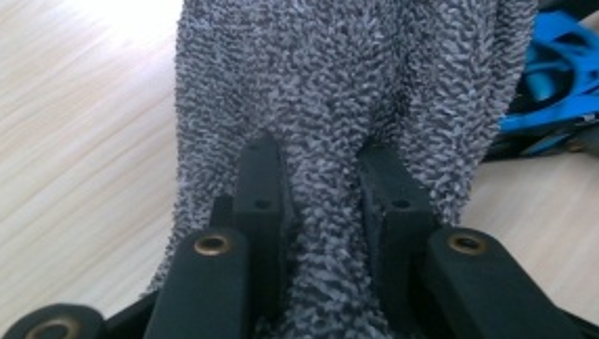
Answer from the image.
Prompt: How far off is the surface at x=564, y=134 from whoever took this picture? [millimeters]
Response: about 193 millimeters

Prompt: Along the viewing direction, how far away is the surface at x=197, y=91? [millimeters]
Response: about 126 millimeters

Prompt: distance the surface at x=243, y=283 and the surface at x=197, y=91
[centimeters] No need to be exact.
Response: about 8 centimeters

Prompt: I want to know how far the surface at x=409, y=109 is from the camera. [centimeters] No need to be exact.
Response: about 10 centimeters

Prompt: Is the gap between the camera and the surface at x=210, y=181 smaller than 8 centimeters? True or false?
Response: false

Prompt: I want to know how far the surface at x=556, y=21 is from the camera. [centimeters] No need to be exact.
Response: about 21 centimeters

